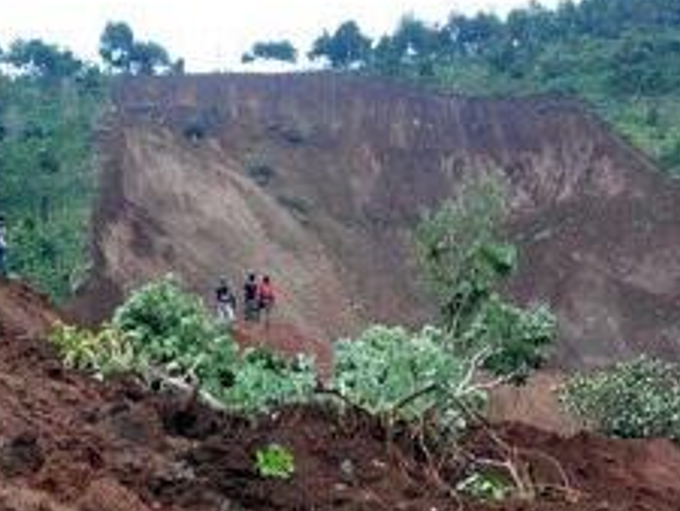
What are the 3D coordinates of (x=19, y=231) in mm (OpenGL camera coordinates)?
(-7512, 573, -41482)

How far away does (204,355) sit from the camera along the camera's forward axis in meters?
15.3

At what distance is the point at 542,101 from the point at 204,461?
45248mm

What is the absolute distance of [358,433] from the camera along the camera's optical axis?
13.5 meters

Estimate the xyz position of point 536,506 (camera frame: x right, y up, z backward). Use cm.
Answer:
(138, -177, -1261)

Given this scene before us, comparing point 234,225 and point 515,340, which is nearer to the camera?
point 515,340

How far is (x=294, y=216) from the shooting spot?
49.9 meters

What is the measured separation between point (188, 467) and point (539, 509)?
8.16ft

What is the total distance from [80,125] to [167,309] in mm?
38080

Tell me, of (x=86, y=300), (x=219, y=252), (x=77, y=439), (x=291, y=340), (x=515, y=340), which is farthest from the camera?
(x=219, y=252)

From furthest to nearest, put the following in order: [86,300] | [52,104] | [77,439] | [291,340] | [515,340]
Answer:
[52,104] → [86,300] → [291,340] → [515,340] → [77,439]

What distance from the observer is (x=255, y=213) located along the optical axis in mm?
48427

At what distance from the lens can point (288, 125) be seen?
55997 mm

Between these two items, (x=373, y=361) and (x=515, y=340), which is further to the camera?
(x=515, y=340)

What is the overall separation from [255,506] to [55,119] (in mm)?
44443

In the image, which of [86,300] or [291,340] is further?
[86,300]

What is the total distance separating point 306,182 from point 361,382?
39.0 m

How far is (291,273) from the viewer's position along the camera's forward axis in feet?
150

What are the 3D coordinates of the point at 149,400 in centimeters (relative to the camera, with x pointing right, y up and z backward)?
(-148, -113, -1381)

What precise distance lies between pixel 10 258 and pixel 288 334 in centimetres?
1058

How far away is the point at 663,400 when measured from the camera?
22.7 meters

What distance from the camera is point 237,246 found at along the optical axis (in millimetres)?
45930

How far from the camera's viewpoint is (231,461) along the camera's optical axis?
12091 millimetres
